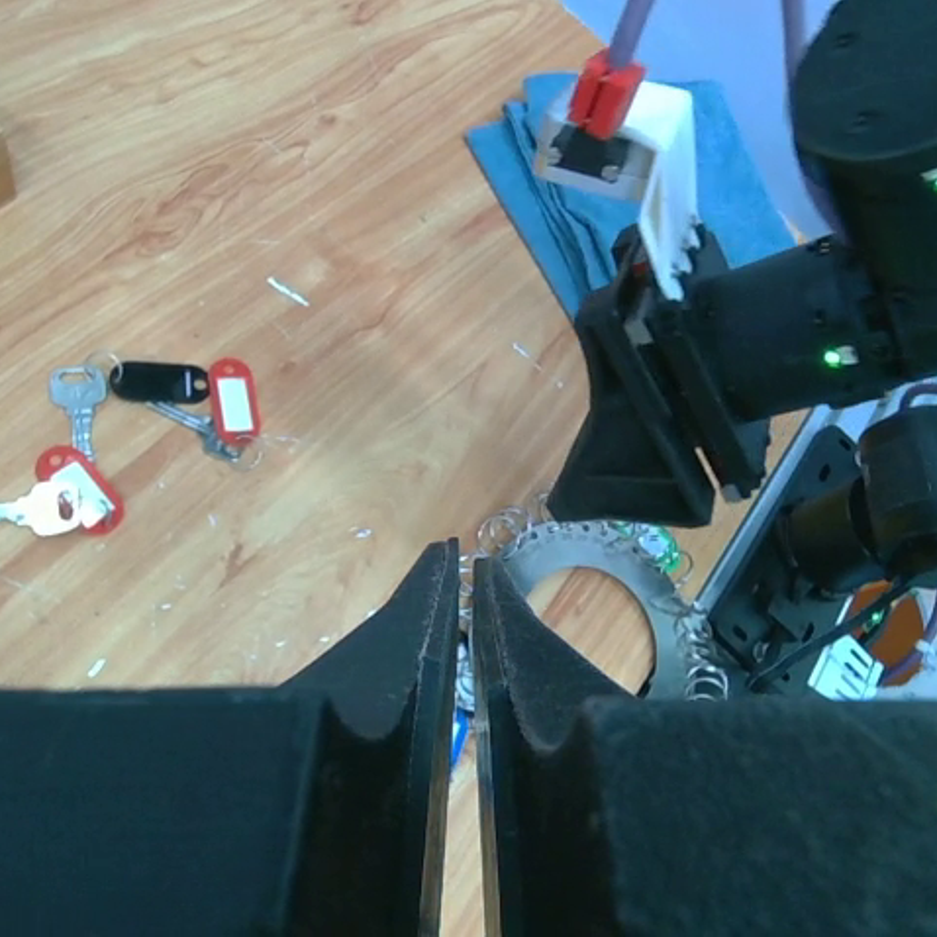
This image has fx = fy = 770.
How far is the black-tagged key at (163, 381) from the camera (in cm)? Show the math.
True span ≈ 4.6 cm
Opposite edges: (110, 379), (208, 384)
Span in the image = √((208 - 110)² + (384 - 379)²) = 98 px
Depth = focal length × true span / span in the image = 770 × 4.6 / 98 = 36.1 cm
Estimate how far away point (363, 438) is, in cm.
41.6
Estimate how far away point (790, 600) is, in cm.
46.5
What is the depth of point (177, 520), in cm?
36.5
